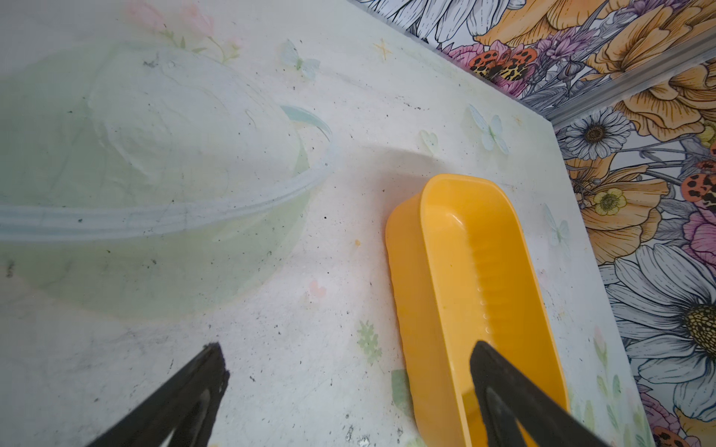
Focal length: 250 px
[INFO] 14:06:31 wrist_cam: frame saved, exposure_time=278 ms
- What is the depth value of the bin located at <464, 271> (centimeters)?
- approximately 31.8 cm
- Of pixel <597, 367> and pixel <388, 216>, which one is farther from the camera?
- pixel <597, 367>
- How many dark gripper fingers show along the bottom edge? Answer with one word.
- Two
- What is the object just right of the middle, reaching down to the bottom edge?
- A yellow bin
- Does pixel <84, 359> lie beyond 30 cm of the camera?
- no
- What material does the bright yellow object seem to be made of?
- Smooth plastic
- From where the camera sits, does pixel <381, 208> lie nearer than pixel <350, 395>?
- no
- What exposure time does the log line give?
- 278 ms
